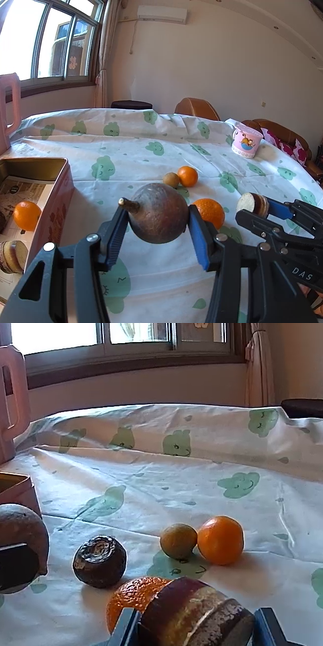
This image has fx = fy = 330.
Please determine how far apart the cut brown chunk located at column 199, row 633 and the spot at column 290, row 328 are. 269.9 cm
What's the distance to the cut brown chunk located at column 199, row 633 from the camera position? 9.1 cm
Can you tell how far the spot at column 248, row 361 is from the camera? 226.7 cm
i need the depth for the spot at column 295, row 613 17.0 cm
